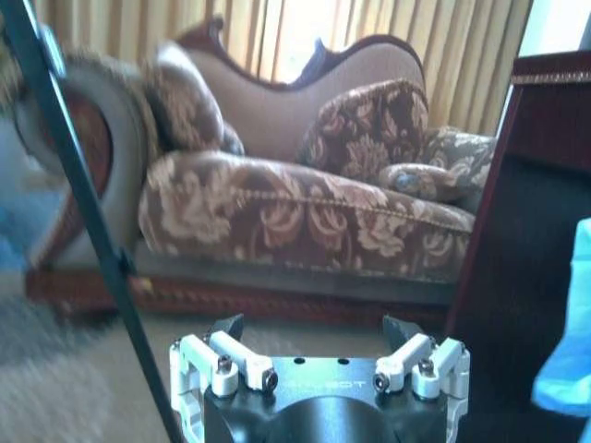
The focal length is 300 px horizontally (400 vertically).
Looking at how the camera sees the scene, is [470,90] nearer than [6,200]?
No

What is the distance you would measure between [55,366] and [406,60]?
2.223 metres

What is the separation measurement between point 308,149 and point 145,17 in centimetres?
134.3

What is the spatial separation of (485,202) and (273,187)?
57.4 centimetres

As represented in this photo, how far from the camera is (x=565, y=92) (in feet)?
2.024

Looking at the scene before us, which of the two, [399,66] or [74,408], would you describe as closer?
[74,408]

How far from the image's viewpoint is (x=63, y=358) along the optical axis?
82.4 centimetres

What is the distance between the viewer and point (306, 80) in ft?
6.102

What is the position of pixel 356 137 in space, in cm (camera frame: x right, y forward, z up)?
(30.2, 161.2, 35.4)

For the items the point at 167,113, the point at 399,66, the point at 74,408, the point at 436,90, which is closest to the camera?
the point at 74,408

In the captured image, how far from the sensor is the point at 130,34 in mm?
1955

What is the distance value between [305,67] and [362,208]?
1.104m

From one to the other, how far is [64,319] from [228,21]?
1.859 meters

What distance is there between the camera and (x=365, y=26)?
8.004 ft

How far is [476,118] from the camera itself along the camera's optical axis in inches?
123.95

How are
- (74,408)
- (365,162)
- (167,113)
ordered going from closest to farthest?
(74,408) < (167,113) < (365,162)

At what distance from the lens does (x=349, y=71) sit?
1.908 meters

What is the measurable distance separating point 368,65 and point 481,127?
189.1 centimetres

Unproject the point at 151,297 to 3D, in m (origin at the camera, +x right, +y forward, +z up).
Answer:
(-0.462, 0.932, -0.169)

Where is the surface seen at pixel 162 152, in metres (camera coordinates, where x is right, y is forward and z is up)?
(-0.428, 0.927, 0.168)

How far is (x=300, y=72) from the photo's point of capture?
1.859 m

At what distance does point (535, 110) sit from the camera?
67.0cm

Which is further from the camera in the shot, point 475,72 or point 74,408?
point 475,72
